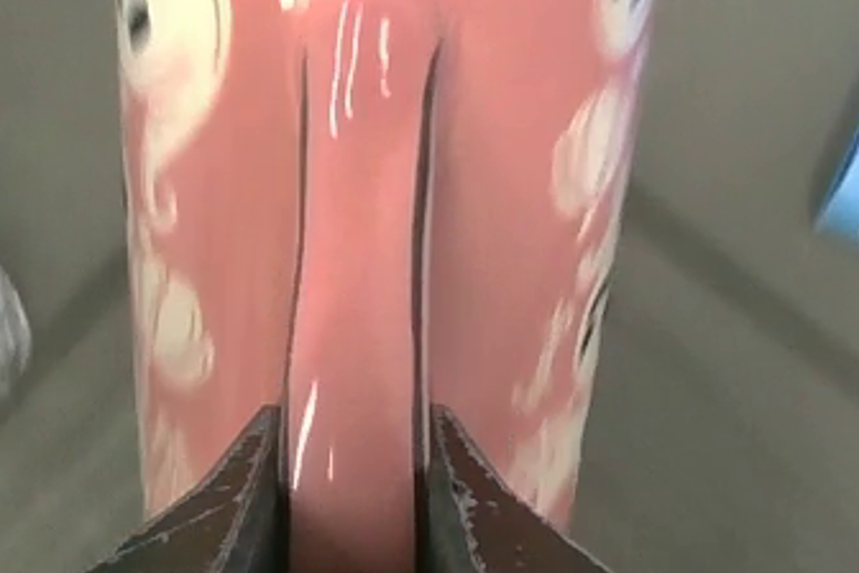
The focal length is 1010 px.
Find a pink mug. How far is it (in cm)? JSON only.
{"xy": [387, 21], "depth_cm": 12.1}
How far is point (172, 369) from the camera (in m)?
0.15
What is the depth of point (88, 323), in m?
0.33
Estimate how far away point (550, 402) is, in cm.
15.8
